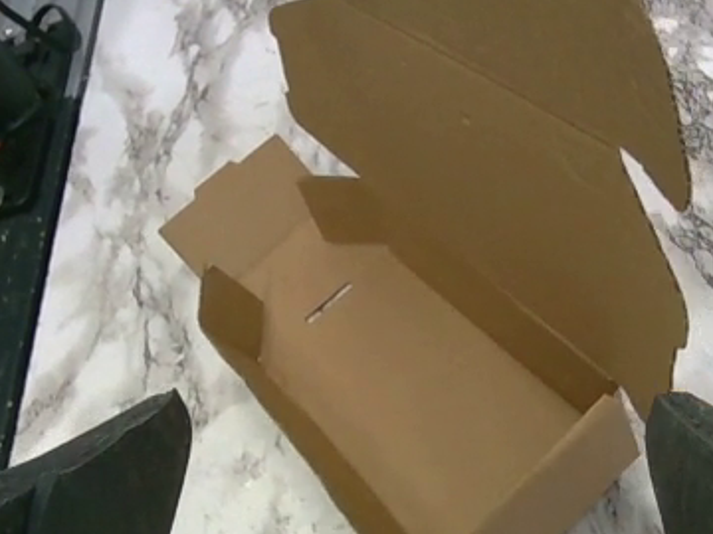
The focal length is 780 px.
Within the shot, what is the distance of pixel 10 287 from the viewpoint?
0.514 meters

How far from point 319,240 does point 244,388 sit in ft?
0.305

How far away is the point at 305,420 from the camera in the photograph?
37.1 centimetres

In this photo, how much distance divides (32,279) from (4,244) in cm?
4.5

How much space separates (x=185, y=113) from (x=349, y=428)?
0.282m

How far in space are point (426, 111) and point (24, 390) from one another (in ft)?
0.983

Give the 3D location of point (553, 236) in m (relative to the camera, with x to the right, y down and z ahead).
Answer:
(0.064, -0.010, 0.248)

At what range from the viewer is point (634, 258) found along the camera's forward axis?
0.209 m

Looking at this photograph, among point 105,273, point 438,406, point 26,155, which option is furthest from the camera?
point 26,155

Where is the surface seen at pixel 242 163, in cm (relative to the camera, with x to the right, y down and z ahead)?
(-6.1, -5.6, 43.8)

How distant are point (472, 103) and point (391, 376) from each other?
0.160 m

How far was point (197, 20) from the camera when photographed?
2.013 ft

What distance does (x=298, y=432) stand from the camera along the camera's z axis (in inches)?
13.77

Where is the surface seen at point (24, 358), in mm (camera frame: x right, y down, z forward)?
(-193, 55, 478)

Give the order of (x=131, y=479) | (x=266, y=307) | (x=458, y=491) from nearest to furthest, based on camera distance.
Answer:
(x=131, y=479) → (x=458, y=491) → (x=266, y=307)

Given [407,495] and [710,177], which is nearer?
[407,495]

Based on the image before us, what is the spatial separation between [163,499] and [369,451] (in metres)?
0.224

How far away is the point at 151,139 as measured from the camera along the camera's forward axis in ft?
1.802

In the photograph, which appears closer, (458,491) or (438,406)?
(458,491)

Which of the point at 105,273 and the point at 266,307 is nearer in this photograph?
the point at 266,307

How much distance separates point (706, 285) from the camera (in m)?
0.340

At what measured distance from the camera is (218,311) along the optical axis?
39.6cm

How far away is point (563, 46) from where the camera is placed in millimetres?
196
